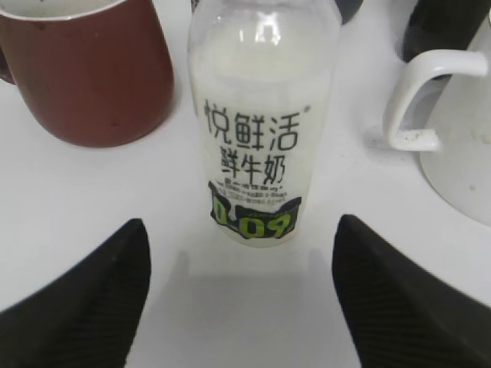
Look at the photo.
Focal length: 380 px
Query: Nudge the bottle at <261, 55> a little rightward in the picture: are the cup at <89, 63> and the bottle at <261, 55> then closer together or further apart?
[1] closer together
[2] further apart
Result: [2] further apart
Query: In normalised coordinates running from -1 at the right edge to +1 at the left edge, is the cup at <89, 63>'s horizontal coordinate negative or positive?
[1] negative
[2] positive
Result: [2] positive
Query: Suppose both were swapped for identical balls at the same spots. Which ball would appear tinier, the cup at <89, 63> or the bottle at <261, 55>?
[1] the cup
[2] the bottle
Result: [1] the cup
